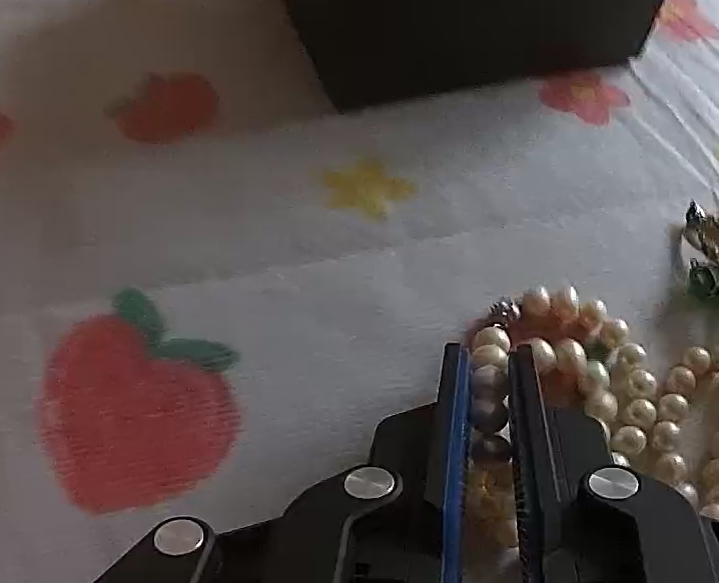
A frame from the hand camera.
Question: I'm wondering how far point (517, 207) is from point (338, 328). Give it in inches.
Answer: 2.5 inches

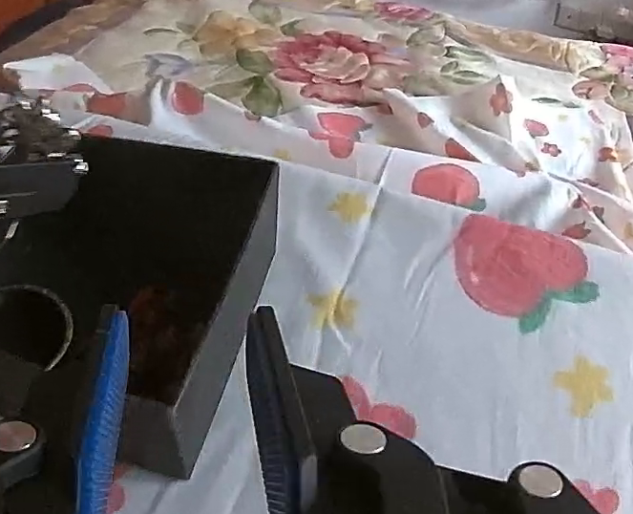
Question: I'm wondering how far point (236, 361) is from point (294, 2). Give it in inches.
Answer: 44.1 inches

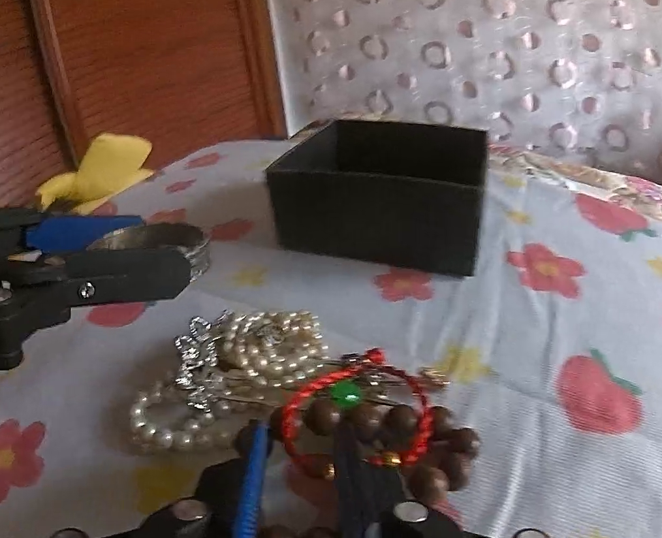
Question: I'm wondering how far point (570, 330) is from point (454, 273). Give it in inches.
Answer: 2.9 inches

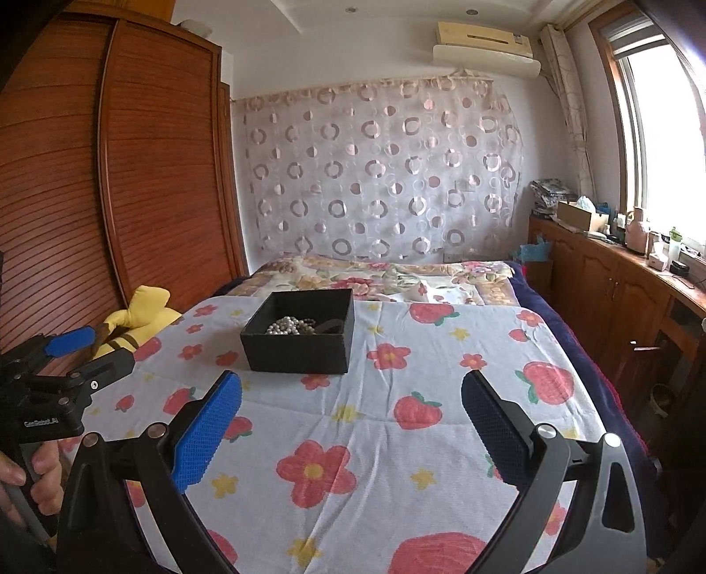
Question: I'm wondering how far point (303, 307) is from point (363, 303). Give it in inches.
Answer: 4.6 inches

